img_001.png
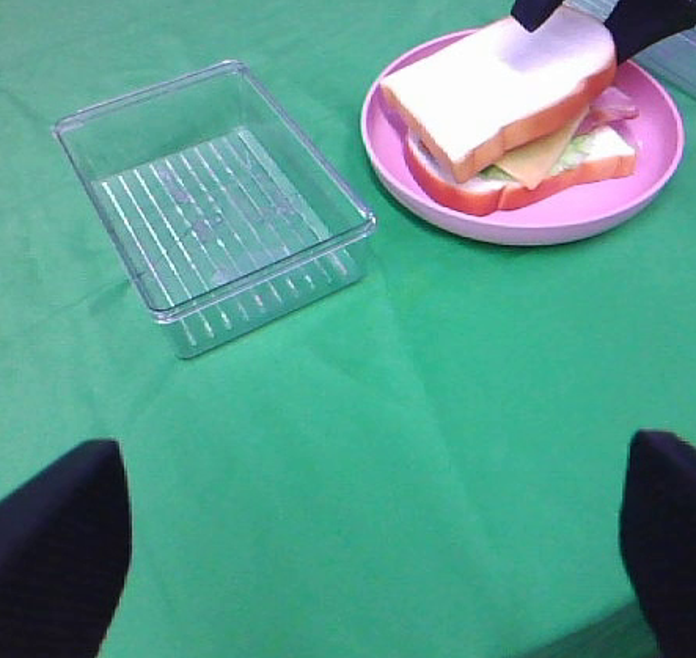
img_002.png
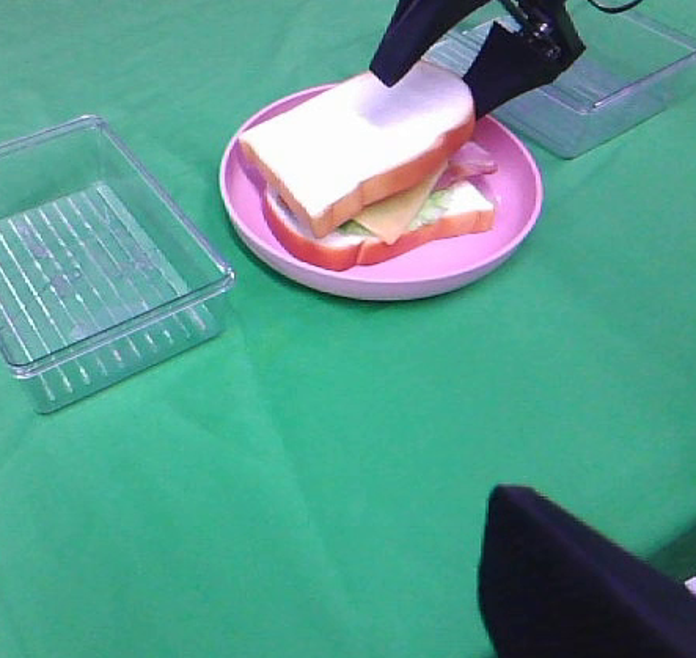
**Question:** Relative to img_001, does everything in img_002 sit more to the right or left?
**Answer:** Left.

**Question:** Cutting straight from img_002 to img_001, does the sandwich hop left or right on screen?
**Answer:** Right.

